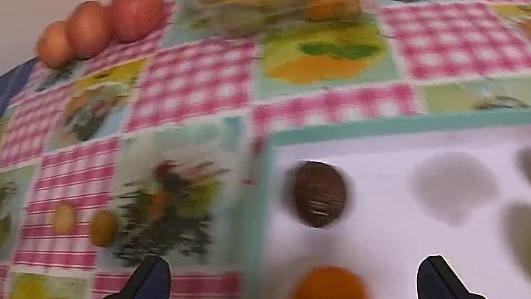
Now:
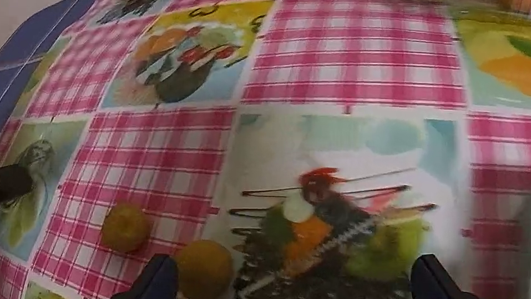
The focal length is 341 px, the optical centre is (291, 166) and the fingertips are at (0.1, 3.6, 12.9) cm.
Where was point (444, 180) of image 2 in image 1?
[233, 153]
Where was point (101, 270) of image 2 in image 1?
[54, 249]
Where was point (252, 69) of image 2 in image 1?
[130, 110]
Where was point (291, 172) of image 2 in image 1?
[150, 167]
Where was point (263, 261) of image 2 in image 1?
[136, 220]
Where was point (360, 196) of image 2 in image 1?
[185, 172]
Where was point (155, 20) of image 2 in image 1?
[75, 85]
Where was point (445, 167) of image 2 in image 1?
[234, 144]
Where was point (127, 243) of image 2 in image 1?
[67, 229]
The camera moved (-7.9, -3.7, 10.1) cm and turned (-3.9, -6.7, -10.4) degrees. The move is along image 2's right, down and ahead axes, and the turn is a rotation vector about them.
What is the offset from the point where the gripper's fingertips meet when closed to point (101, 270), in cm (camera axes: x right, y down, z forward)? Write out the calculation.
Same point in image 1: (54, 249)
Lens distortion: large, but it mostly cancels out here
Corrected for the turn = (54, 249) rotated by (3.9, 6.7, 10.4) degrees = (103, 183)
Parallax in y = 183 - 270 = -87 px
Pixels from centre = 183 - 166 = 17 px
Depth = (focal length × move down - pixels from centre × move ahead) / parallax = (341 × (-3.7) - 17 × 10.1) / (-87) = (-1261.7 - 171.7) / (-87) = -1433.4 / (-87) = 16.5 cm
Right of the camera ≈ -10.8 cm
Down from the camera ≈ 5.8 cm
From the fingertips = (right, down, depth) - fingertips = (-10.8, 5.8, 16.5) - (0.1, 3.6, 12.9) = (-10.9, 2.2, 3.6) cm
If I closed now, would that point be between the fingertips? no
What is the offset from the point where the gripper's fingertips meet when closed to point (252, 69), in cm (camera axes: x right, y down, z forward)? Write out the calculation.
Same point in image 1: (130, 110)
Lens distortion: too large to triangulate
Depth by eye ≈ 20.3 cm
Right of the camera ≈ -2.4 cm
Down from the camera ≈ -6.0 cm
From the fingertips = (right, down, depth) - fingertips = (-2.4, -6.0, 20.3) - (0.1, 3.6, 12.9) = (-2.5, -9.6, 7.4) cm
If I closed now, would that point be between the fingertips? no
